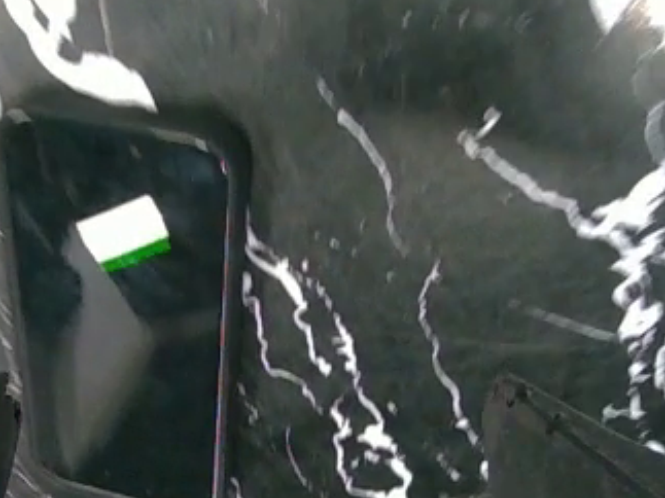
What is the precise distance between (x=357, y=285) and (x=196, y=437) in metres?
0.078

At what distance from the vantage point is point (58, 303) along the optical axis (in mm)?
248

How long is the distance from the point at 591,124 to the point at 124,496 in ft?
0.658

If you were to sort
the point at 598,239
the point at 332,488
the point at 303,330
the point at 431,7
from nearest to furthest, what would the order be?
the point at 431,7, the point at 598,239, the point at 303,330, the point at 332,488

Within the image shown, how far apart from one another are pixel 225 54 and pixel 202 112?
1.8cm

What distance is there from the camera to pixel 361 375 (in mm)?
253

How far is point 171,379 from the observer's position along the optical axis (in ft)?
0.832

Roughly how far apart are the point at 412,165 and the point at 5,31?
0.386 feet

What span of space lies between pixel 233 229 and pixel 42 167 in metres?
0.058

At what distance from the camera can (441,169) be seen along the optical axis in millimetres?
216

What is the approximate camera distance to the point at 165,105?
22.0 centimetres

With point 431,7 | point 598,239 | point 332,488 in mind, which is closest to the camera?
point 431,7

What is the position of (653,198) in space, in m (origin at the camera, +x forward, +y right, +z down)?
(0.210, 0.080, -0.012)

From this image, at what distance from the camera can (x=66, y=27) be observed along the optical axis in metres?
0.214

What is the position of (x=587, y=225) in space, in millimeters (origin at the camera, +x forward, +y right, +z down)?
(217, 66, -6)

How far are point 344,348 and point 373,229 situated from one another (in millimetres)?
43

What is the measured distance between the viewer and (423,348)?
0.245 m

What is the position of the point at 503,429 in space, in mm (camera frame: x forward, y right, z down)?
(138, 29, 30)

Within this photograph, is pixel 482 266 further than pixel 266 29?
Yes

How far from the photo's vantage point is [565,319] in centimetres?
23.2

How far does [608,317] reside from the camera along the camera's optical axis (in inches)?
9.00

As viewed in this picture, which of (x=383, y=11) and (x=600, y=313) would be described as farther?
(x=600, y=313)

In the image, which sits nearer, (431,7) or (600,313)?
(431,7)
